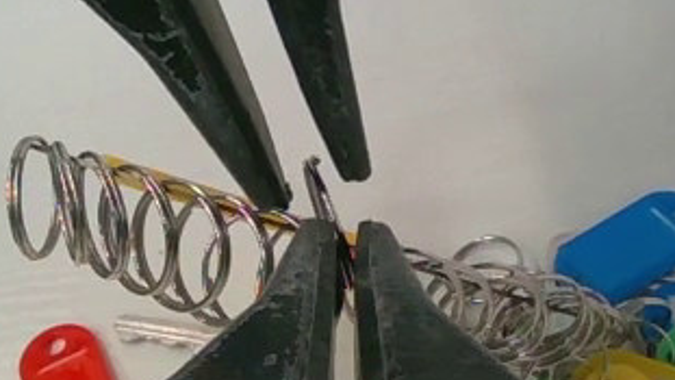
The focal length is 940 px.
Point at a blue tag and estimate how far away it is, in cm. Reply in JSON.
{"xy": [645, 239], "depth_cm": 25.4}
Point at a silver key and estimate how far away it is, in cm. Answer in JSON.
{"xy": [142, 328], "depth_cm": 26.0}
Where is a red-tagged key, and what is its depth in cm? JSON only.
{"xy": [64, 372], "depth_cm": 25.1}
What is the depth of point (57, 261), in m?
0.28
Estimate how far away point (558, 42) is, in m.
0.31
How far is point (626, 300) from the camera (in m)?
0.25
